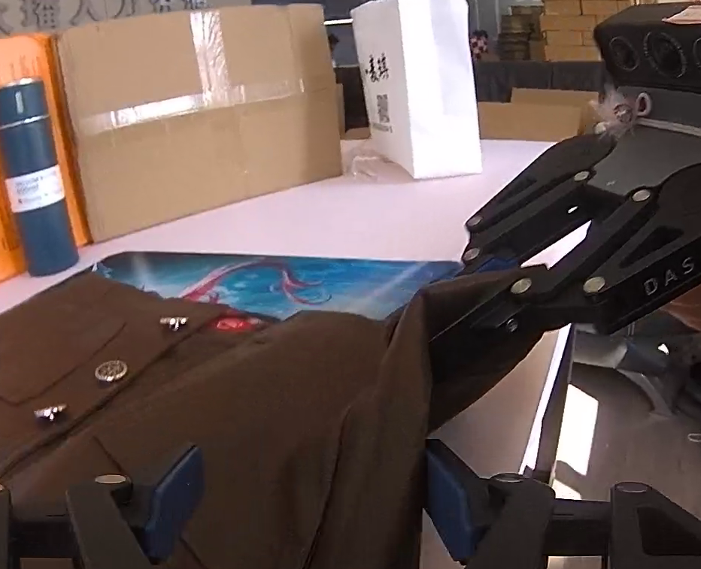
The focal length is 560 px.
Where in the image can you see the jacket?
(174, 401)

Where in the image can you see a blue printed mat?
(310, 280)

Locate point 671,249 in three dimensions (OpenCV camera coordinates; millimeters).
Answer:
(104, -12, 160)

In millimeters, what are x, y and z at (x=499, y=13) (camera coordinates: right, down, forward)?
(1671, -2979, 5520)

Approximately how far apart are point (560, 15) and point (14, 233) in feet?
13.857

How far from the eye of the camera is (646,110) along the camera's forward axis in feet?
0.727

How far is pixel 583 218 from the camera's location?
230 mm

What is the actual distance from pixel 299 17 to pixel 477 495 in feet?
2.677

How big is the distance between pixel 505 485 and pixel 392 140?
766 millimetres

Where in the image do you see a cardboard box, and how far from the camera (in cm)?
(197, 100), 70.3 cm

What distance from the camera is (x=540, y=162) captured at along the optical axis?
0.849 ft

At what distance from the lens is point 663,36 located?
184mm

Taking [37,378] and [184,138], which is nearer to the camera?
[37,378]

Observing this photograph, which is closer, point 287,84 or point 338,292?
point 338,292

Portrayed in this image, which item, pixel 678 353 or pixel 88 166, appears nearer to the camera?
pixel 88 166

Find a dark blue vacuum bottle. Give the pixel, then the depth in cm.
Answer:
(35, 179), 53.2 cm

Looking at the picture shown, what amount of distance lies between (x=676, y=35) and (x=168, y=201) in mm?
647

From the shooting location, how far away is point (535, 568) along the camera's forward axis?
70mm

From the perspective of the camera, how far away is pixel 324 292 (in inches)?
17.00

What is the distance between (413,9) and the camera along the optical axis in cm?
70.4

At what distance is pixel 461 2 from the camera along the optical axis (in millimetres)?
710
